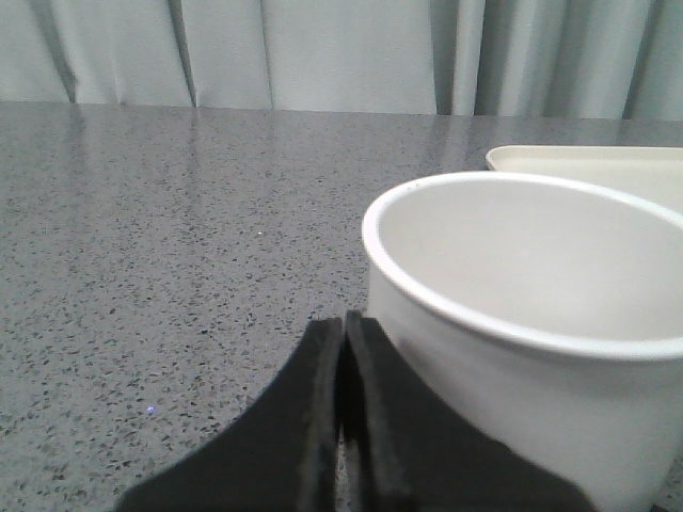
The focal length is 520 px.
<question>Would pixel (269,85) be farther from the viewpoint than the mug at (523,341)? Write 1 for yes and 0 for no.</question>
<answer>1</answer>
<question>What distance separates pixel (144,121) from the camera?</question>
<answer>About 53.9 centimeters</answer>
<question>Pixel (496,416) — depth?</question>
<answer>About 11.2 centimeters</answer>
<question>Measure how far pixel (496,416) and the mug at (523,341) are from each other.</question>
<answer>About 2.3 centimeters</answer>
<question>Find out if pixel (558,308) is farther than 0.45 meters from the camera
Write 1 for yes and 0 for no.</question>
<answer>0</answer>
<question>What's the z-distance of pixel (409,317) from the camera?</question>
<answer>About 11.5 centimeters</answer>
